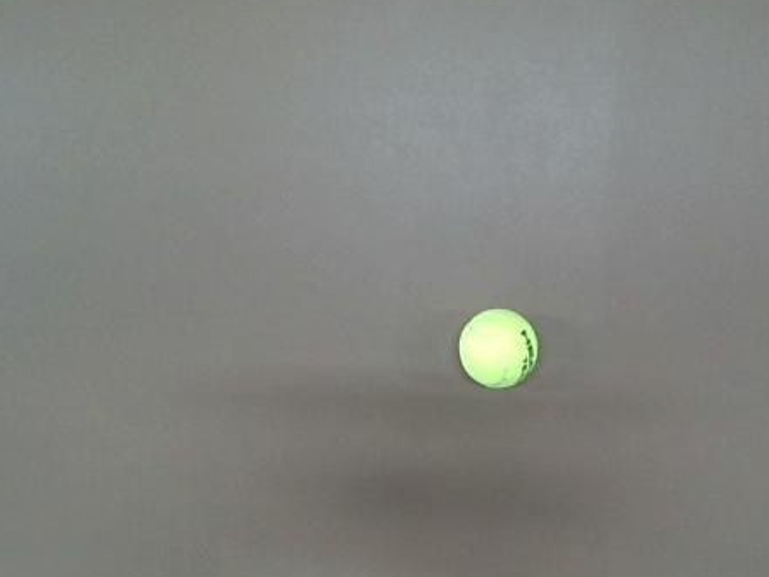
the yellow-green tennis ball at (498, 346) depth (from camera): 54 cm
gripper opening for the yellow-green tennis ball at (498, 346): 6 cm
